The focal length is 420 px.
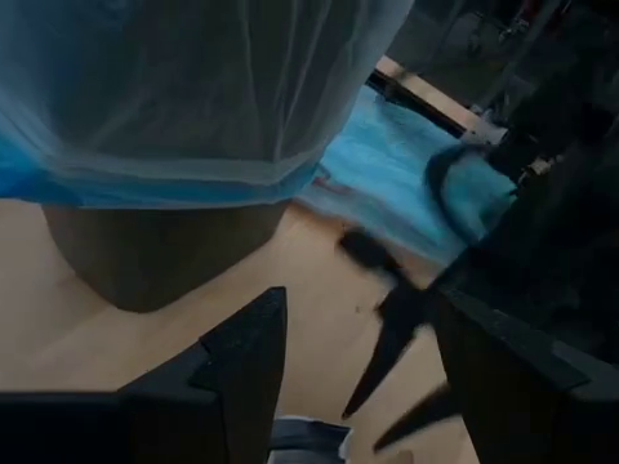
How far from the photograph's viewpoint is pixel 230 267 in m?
0.398

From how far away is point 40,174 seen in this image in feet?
0.570

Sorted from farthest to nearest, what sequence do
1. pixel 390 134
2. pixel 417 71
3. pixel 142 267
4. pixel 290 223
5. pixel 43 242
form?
pixel 417 71 > pixel 390 134 > pixel 290 223 > pixel 43 242 > pixel 142 267

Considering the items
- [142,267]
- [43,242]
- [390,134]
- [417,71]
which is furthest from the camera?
[417,71]

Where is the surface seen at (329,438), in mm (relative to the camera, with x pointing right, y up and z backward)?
(16, -158, -315)

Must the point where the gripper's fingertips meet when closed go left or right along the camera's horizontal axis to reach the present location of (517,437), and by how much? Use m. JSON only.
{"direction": "right", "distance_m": 0.021}

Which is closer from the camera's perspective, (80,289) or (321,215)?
(80,289)

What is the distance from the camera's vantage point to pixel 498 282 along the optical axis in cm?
19.7

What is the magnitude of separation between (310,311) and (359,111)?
1.105 ft

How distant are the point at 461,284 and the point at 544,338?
135 mm

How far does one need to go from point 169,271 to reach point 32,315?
112 mm

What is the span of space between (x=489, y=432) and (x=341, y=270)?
1.178 ft

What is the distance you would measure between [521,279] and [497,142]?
0.543 m

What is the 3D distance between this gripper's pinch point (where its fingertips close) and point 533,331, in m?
0.042

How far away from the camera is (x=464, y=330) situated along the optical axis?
87 mm

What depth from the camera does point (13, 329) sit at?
0.312 m

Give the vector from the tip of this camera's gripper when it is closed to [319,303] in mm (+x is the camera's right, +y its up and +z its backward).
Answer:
(-5, -49, -293)

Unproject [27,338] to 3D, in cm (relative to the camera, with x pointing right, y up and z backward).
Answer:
(-20.6, -7.8, -31.1)

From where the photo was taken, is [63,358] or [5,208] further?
[5,208]

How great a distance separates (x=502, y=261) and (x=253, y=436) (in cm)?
15.9

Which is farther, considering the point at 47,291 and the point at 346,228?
the point at 346,228

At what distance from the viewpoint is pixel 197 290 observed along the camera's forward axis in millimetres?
376

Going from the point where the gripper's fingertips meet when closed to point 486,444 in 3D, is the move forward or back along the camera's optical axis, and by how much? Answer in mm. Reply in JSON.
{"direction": "back", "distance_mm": 29}

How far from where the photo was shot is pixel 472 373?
84mm

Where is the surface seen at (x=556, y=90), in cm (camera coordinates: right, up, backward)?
(33.3, 19.1, -54.7)

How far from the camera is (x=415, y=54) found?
2.825 meters

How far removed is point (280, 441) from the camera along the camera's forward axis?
0.304m
